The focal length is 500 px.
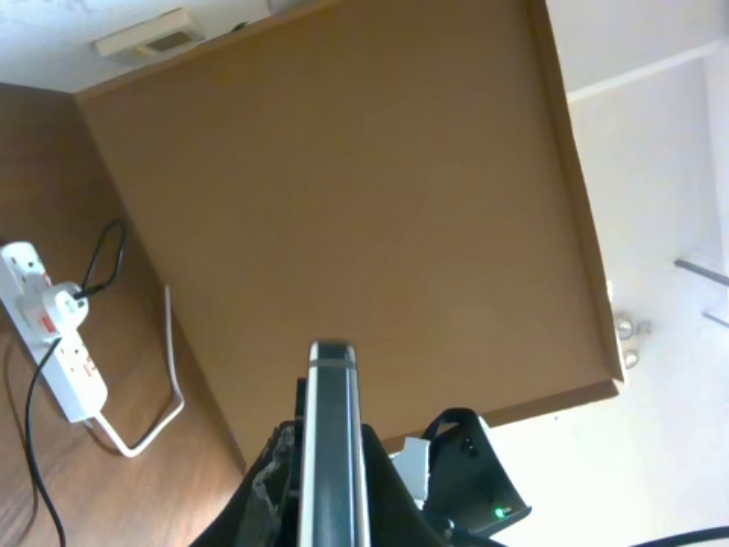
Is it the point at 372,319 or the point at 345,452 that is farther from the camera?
the point at 372,319

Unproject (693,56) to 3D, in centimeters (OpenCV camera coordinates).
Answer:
(144.6, -95.5, 225.3)

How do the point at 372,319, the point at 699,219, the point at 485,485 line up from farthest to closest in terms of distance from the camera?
the point at 699,219
the point at 372,319
the point at 485,485

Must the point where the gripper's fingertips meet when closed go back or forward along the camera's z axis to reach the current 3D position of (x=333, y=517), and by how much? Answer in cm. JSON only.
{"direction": "back", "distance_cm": 3.1}

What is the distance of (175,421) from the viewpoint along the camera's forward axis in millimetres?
787

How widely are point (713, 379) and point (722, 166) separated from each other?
4.133 feet

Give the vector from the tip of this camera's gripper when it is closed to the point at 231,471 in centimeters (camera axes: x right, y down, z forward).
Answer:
(-25.8, 35.9, 86.5)

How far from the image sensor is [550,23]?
0.82 m

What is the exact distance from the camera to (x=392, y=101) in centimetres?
85.8

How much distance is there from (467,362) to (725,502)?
10.836ft

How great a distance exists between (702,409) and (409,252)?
3.00m

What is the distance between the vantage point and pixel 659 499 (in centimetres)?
321.4

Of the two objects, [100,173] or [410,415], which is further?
[410,415]

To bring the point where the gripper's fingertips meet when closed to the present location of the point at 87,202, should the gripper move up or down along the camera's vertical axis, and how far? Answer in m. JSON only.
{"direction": "up", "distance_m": 0.143}

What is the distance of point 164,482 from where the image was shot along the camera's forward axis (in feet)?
2.26

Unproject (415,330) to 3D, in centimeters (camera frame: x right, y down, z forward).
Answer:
(9.7, 11.1, 97.4)

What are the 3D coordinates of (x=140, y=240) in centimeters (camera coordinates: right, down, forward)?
(-41.7, -6.1, 88.9)

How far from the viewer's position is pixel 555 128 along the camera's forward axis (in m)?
0.89

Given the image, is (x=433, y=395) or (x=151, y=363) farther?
(x=433, y=395)

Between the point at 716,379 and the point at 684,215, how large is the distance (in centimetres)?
103.1

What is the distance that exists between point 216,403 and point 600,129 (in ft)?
7.89

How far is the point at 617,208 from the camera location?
8.913 ft

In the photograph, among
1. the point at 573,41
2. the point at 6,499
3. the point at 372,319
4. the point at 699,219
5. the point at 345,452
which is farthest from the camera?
the point at 699,219

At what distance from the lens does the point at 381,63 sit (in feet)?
2.76

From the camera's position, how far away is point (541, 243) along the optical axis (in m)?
0.94

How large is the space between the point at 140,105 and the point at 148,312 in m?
0.36

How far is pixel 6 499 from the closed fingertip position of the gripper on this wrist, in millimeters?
471
